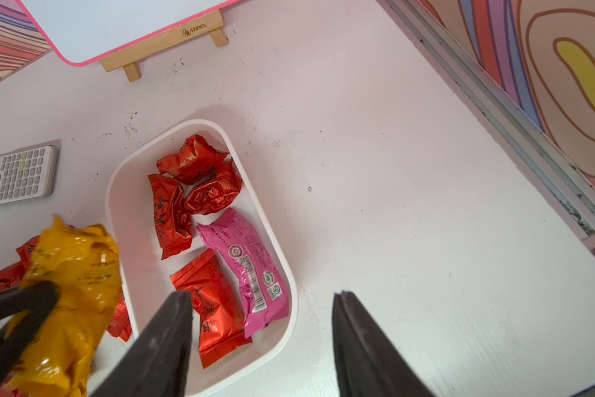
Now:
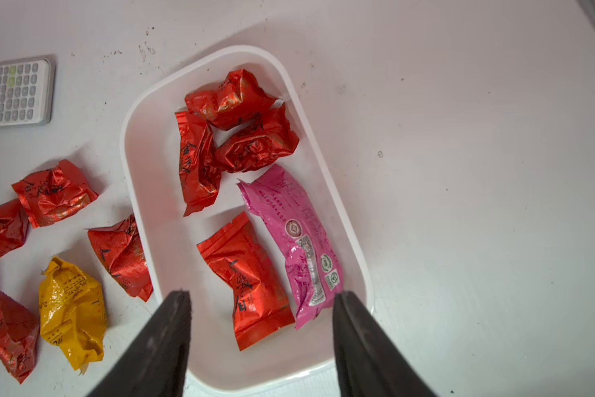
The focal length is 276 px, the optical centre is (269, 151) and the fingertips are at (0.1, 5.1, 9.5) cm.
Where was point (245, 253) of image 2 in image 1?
[210, 281]
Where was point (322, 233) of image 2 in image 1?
[264, 255]
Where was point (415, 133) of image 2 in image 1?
[334, 169]
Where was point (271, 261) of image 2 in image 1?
[231, 287]
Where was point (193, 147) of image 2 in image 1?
[166, 201]
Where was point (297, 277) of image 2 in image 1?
[246, 293]
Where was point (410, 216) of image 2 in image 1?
[336, 234]
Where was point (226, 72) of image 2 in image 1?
[184, 139]
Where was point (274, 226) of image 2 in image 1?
[227, 253]
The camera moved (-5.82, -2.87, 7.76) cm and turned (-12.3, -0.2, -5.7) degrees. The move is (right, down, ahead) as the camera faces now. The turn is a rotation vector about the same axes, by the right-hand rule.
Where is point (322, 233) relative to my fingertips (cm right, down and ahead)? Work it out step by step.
Match in image 1: (264, 255)
Lens distortion: small
Corrected for the turn = (264, 255) rotated by (12.3, 0.2, 5.7) degrees = (258, 191)
Parallax in x = 258 − 322 = -64 px
Pixels from centre = 258 − 269 = -11 px
Depth = (focal length × move right − pixels from centre × move ahead) / parallax = (276 × (-5.82) − (-11) × 7.76) / (-64) = (-1606.32 − (-85.36)) / (-64) = -1520.96 / (-64) = 23.8 cm
Right of the camera ≈ 4.6 cm
Down from the camera ≈ 6.6 cm
From the fingertips = (right, down, depth) − fingertips = (4.6, 6.6, 23.8) − (0.1, 5.1, 9.5) = (4.5, 1.5, 14.3) cm
Between the fingers? no
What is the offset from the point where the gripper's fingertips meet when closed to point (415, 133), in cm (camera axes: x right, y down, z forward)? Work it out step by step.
Match in image 1: (334, 169)
Lens distortion: small
Corrected for the turn = (334, 169) rotated by (12.3, 0.2, 5.7) degrees = (336, 116)
Parallax in x = 336 − 415 = -79 px
Pixels from centre = 336 − 269 = 67 px
Depth = (focal length × move right − pixels from centre × move ahead) / parallax = (276 × (-5.82) − 67 × 7.76) / (-79) = (-1606.32 − 519.92) / (-79) = -2126.24 / (-79) = 26.9 cm
Right of the camera ≈ 14.2 cm
Down from the camera ≈ -1.6 cm
From the fingertips = (right, down, depth) − fingertips = (14.2, -1.6, 26.9) − (0.1, 5.1, 9.5) = (14.1, -6.7, 17.4) cm
Between the fingers? no
